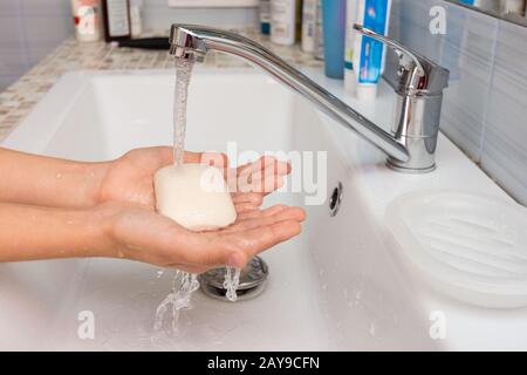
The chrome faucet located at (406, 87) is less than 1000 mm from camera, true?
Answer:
yes
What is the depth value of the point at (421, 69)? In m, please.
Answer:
0.758 m
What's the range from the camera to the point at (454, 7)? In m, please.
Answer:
0.850 m
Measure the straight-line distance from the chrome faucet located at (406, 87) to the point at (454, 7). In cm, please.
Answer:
12.2 cm
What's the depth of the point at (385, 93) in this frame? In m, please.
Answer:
1.015 m
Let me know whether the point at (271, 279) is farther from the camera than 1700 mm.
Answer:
no
